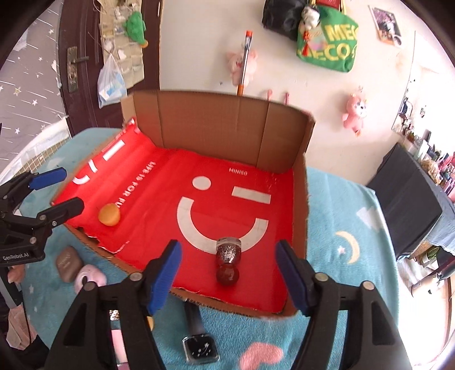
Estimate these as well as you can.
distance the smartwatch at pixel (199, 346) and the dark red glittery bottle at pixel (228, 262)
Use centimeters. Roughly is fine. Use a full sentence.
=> The smartwatch and the dark red glittery bottle are 10 centimetres apart.
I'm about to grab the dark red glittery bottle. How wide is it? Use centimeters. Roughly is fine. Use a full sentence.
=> A grasp on the dark red glittery bottle requires a jaw opening of about 3 centimetres.
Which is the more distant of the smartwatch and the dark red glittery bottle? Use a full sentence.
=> Looking at the smartwatch and the dark red glittery bottle, the one further back is the dark red glittery bottle.
